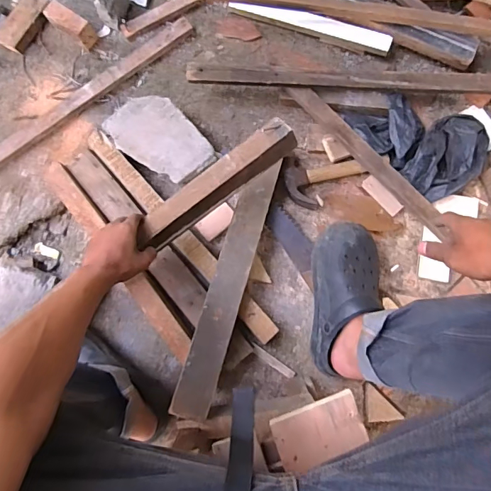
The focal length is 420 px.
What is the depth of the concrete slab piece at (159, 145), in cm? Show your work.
Opposite edges: (124, 103), (193, 176)
True size ≈ 19.4 cm
Size in the image = √((193 − 124)² + (176 − 103)²) = 100 px
Depth = focal length × true size ÷ size in the image = 420 × 19.4 ÷ 100 = 81.5 cm
